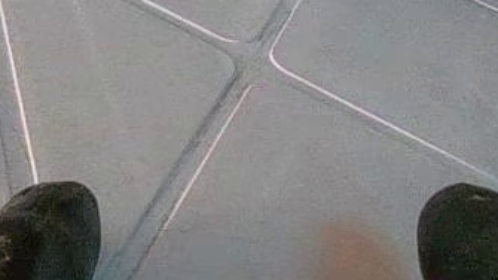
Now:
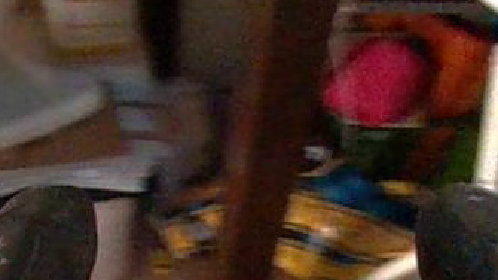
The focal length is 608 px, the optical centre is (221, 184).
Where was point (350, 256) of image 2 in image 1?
hidden
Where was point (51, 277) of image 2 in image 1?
on the gripper
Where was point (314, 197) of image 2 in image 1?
hidden
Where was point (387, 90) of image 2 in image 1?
hidden
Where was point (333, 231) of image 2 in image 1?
hidden
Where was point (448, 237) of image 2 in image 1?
on the gripper
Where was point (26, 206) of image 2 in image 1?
on the gripper
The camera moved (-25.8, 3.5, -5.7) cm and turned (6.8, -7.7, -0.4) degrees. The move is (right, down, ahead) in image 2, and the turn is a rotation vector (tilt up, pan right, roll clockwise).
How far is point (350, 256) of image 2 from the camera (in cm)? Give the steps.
In image 1: hidden, so can't triangulate
Depth ≈ 90.3 cm
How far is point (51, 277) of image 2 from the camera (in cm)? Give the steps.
In image 1: it moves with the camera, so can't triangulate
Depth ≈ 7.8 cm
